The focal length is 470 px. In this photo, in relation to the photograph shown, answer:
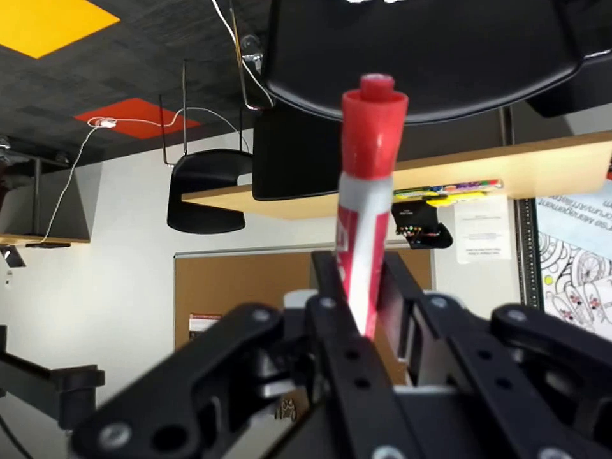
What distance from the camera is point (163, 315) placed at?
3297mm

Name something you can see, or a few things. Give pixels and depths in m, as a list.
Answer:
- upside-down floor (113, 71): 2.280 m

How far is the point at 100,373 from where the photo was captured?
33.0 cm

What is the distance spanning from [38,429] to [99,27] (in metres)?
3.58

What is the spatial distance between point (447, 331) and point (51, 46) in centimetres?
238.6

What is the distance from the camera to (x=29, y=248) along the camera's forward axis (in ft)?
13.62

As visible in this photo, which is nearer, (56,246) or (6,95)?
(6,95)

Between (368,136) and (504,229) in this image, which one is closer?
(368,136)

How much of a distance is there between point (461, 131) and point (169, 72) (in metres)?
1.43

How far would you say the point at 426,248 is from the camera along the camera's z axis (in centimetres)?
226.2

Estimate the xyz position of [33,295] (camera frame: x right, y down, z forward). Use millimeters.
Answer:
(-2471, 600, 4068)

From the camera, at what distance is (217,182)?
2640mm

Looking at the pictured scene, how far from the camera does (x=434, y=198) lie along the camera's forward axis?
196.2 centimetres

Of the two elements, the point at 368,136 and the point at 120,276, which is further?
the point at 120,276

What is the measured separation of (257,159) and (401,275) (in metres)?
1.53

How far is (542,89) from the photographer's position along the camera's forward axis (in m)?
0.74

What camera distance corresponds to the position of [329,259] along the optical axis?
0.519 ft

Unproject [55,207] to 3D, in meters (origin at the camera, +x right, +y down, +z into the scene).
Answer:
(-2.144, -0.188, 3.850)
